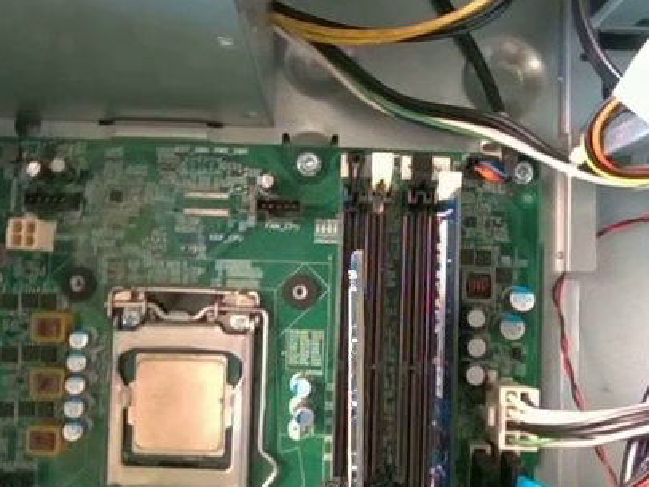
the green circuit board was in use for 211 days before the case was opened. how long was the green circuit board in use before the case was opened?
211 days
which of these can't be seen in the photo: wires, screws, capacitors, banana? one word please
banana
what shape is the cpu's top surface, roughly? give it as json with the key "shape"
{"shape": "square"}
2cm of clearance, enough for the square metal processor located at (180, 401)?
no
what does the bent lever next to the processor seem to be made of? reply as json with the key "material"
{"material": "metal"}
